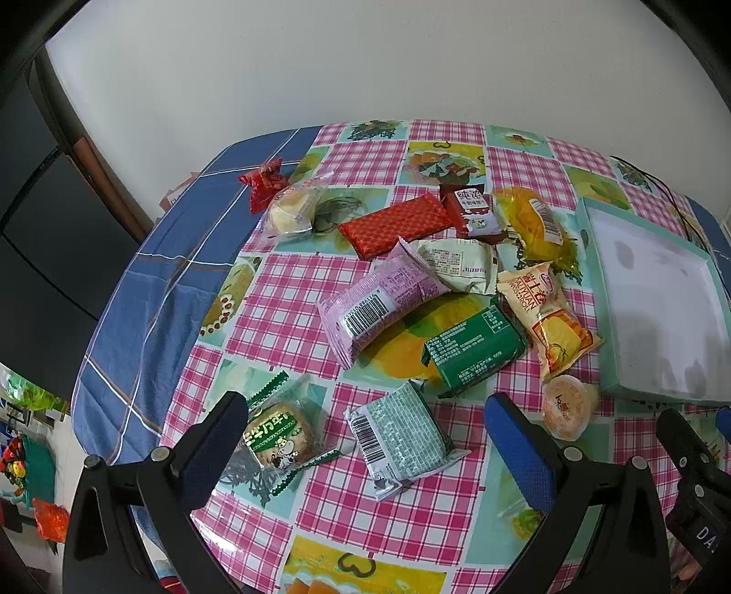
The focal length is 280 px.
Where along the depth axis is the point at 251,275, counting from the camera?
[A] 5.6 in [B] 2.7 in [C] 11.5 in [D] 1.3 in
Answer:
[C]
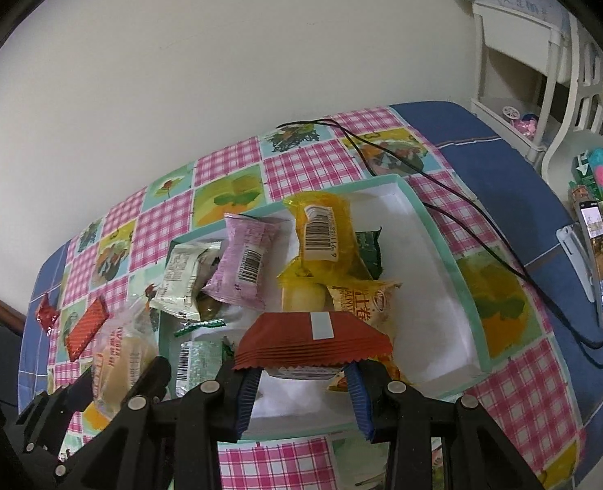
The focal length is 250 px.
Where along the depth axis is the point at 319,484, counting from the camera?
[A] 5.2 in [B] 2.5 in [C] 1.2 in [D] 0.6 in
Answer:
[A]
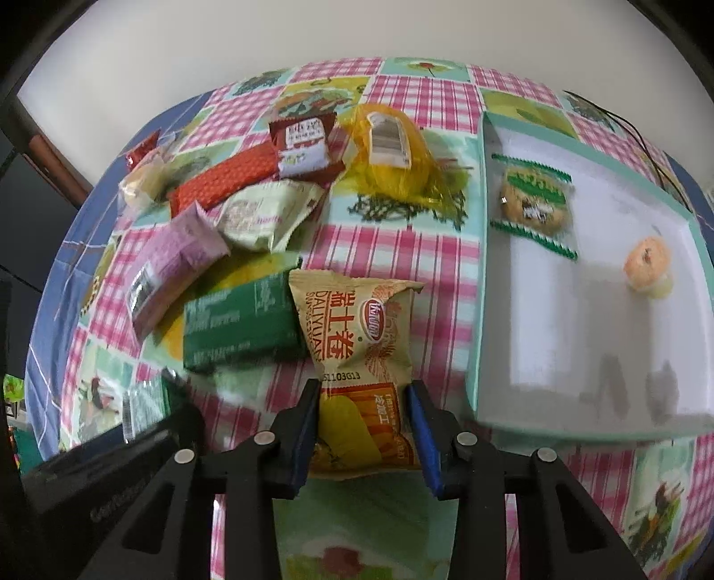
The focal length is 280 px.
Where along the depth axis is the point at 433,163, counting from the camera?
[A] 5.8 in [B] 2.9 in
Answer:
[A]
